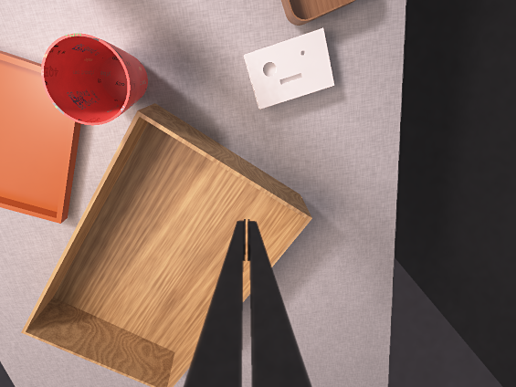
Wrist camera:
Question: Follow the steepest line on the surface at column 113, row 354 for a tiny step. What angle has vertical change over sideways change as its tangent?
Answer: 90 deg

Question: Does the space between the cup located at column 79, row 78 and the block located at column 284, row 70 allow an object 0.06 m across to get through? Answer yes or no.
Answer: yes

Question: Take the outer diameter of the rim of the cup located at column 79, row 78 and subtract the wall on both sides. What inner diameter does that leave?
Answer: 0.08 m

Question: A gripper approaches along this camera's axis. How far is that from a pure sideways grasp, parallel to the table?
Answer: 67 deg

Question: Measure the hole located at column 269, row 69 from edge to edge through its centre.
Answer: 0.02 m

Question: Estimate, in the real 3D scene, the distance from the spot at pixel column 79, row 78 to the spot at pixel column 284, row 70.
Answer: 0.25 m

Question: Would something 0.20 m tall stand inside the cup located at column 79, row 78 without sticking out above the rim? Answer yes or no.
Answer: no

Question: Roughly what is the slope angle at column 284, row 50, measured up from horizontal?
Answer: 0 deg

